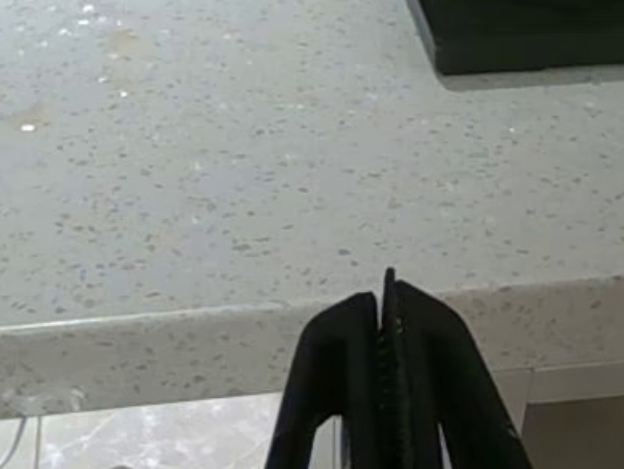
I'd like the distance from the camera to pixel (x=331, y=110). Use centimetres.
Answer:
Its depth is about 42.7 centimetres.
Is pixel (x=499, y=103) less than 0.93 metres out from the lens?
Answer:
yes
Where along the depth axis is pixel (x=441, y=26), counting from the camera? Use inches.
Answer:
About 18.5 inches.
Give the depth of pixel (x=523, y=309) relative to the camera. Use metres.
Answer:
Close to 0.335 metres.
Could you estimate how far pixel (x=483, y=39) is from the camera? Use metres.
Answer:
0.439 metres or so.
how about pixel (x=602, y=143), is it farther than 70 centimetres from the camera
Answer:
no
